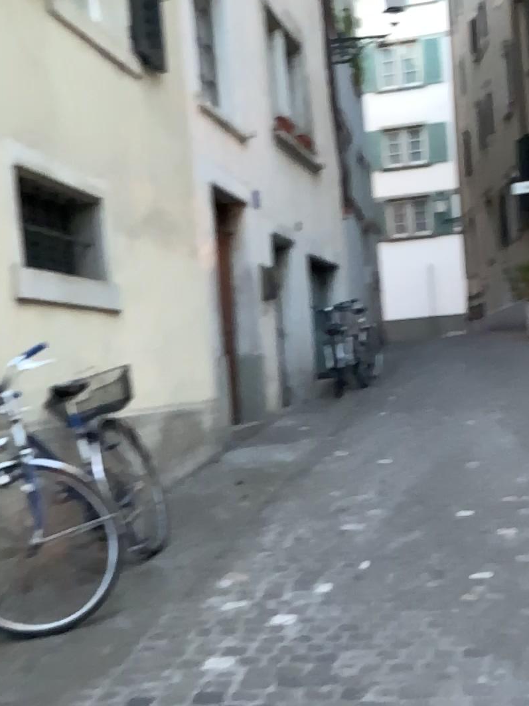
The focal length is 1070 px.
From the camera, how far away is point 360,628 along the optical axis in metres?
3.77

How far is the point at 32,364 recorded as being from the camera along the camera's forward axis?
460 cm

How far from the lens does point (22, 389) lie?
4.48 meters

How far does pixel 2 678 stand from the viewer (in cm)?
357

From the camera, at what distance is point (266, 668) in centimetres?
347

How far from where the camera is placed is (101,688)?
3.42 meters

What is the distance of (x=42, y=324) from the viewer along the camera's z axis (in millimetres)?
5025

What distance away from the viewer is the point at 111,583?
445cm
